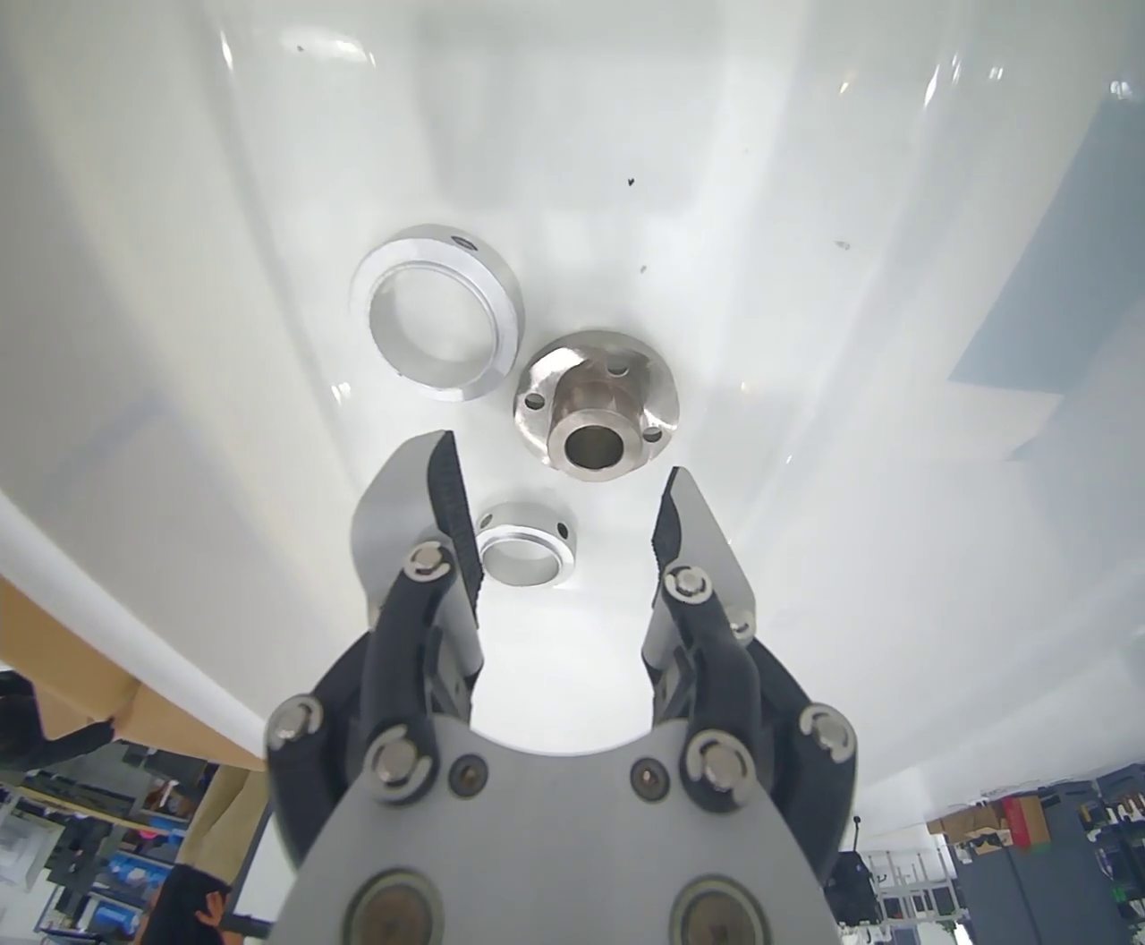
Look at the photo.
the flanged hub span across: 56 mm
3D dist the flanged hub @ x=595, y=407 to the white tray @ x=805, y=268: 69 mm
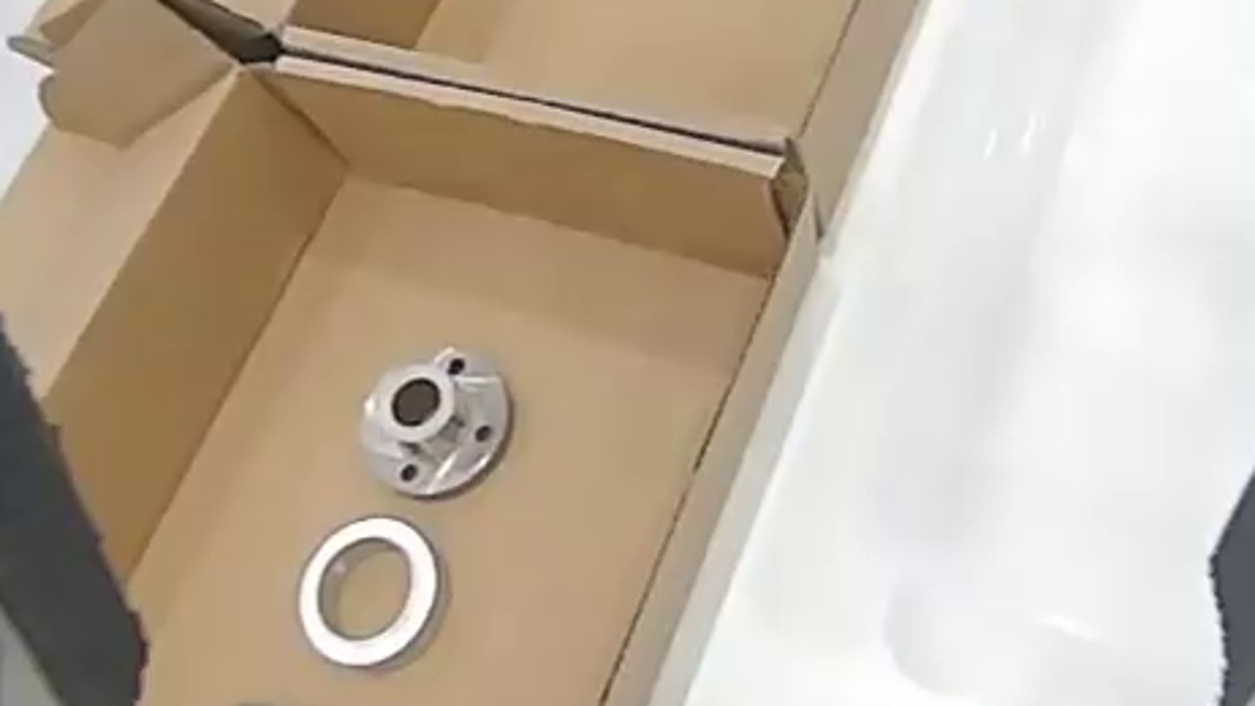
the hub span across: 56 mm
